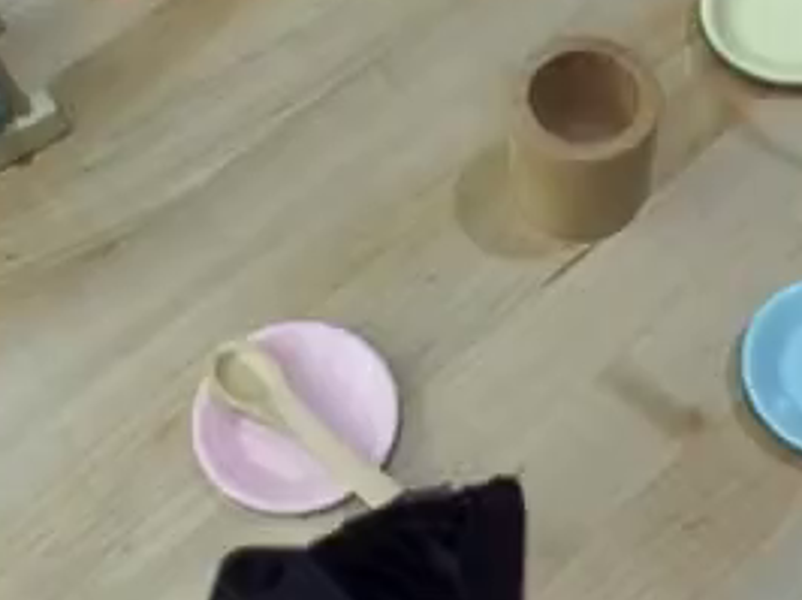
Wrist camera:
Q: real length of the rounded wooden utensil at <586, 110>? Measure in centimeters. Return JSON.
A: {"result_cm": 7.8}
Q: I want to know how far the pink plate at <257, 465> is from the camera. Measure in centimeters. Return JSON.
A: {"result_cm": 42.0}
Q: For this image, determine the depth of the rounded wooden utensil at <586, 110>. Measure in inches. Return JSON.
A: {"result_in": 17.4}
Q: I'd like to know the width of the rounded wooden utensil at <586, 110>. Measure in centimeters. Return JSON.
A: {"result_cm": 5.5}
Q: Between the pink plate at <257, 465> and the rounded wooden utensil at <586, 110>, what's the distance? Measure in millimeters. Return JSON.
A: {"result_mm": 193}
